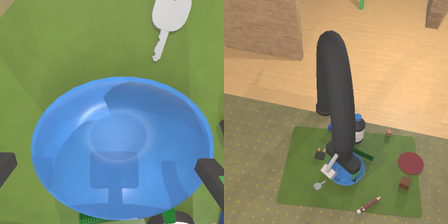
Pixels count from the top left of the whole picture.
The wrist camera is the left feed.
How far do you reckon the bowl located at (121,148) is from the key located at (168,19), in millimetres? 126 mm
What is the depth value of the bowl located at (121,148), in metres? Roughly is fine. 0.17 m
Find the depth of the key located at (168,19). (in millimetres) 118 mm
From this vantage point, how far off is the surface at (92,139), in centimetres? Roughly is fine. 16 cm
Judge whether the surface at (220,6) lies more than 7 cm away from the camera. yes
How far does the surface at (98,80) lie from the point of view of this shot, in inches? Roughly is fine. 4 in
